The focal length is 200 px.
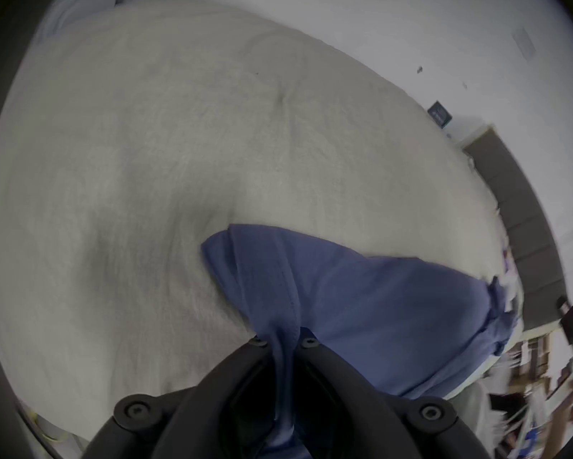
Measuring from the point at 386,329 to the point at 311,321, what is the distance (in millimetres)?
79

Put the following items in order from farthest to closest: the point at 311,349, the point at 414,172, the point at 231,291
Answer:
the point at 414,172 > the point at 231,291 > the point at 311,349

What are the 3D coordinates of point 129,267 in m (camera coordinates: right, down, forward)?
(-0.090, 0.020, 0.093)

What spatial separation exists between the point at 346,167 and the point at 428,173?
24.8 centimetres

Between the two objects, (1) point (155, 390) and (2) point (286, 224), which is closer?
(1) point (155, 390)

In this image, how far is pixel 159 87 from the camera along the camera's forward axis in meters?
0.150

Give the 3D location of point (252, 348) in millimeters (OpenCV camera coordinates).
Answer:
(-16, 54, 81)

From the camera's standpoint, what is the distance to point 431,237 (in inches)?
9.26

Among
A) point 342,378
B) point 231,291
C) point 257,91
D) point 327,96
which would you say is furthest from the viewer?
point 327,96

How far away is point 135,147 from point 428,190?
0.398 meters

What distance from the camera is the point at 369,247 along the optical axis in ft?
0.566

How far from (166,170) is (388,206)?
21.8 cm

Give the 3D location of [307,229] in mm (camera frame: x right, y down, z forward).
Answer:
(16, 0, 151)

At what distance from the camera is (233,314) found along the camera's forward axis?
0.350 ft

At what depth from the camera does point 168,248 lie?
4.21 inches

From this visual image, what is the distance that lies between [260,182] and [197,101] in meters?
0.111

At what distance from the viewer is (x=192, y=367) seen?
0.086 meters

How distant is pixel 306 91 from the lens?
24.5 cm

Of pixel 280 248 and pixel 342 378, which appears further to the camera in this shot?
pixel 280 248

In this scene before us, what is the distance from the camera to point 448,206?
317mm

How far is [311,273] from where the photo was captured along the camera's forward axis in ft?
0.433

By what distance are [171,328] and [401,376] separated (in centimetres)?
19.7

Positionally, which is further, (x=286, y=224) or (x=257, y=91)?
(x=257, y=91)
